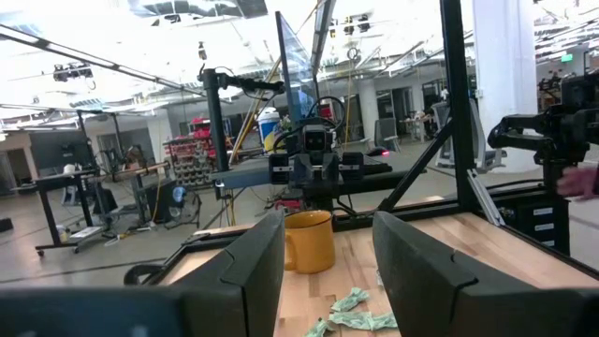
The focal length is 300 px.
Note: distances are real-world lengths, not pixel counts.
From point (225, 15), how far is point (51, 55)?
2.22 metres

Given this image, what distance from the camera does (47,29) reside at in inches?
114.76

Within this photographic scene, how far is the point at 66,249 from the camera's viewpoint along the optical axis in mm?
2843

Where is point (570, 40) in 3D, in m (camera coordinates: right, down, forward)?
(3.339, -1.626, 3.738)

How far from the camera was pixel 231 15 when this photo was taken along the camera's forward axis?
3359 millimetres

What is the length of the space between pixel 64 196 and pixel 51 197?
0.719ft

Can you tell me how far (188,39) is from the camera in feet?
12.31

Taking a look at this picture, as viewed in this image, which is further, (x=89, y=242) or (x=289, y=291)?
(x=89, y=242)

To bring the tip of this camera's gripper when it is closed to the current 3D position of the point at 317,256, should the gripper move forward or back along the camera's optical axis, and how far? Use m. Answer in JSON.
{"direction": "forward", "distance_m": 0.349}

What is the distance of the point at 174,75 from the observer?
395.6cm

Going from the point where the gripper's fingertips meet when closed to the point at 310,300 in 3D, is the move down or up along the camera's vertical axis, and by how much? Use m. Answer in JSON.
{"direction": "down", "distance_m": 0.146}

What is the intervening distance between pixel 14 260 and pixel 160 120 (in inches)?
82.74

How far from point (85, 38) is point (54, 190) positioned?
1.65 m

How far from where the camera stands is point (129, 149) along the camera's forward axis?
390.1cm

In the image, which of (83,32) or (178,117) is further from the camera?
(178,117)

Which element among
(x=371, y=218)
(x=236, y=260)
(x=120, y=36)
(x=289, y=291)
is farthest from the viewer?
(x=120, y=36)

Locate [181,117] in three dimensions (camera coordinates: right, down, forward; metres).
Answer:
(-1.626, -0.724, 4.063)

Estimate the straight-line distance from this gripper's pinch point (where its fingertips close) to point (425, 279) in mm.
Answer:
44

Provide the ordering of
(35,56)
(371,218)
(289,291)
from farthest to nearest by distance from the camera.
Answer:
(35,56), (371,218), (289,291)

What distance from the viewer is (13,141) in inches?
134.89

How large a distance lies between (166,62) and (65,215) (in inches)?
85.85

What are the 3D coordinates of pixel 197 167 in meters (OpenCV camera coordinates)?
(-1.260, -0.051, 3.633)

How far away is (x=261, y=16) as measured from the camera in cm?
345.6

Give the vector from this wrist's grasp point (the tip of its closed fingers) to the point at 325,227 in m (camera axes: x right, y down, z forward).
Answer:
(0.025, 0.067, 0.353)

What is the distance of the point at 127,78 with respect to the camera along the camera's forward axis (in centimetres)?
385.7

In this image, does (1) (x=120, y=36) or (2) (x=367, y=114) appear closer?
(1) (x=120, y=36)

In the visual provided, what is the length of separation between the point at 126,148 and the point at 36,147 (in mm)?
992
